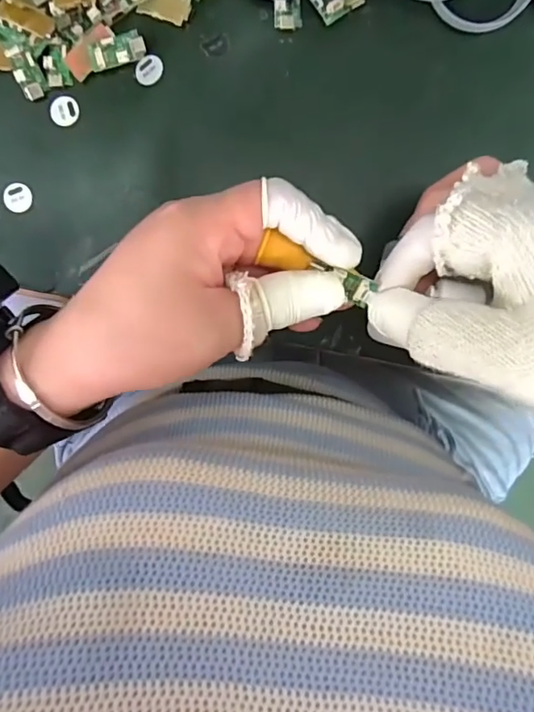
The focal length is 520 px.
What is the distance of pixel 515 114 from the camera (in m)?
0.306

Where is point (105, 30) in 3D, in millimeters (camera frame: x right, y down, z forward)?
(-93, -188, 287)

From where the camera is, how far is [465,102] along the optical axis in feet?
0.999

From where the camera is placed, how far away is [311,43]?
11.63 inches

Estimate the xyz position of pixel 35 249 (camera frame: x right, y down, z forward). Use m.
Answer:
(-0.140, -0.065, 0.308)

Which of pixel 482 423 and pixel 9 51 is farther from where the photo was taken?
pixel 482 423

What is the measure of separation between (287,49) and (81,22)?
0.118m

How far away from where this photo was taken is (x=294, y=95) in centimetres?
30.2

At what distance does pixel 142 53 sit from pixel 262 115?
77 mm

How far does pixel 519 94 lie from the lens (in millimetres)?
304

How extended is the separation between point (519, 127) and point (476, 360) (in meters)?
0.185

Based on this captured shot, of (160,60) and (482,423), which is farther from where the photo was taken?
(482,423)

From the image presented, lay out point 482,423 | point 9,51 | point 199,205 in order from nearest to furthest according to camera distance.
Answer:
point 199,205
point 9,51
point 482,423

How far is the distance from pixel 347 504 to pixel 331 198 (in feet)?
0.614

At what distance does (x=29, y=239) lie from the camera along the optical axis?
307 mm

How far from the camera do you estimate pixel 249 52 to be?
29.1cm

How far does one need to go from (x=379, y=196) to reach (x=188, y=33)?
145 mm

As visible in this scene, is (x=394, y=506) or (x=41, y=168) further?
(x=41, y=168)

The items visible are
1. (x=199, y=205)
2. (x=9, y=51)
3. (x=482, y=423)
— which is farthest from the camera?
(x=482, y=423)

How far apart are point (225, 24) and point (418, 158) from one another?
0.447ft

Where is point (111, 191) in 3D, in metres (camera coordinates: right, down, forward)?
(-0.093, -0.099, 0.305)

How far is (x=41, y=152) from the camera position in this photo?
0.992 ft

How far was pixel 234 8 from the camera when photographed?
0.941ft
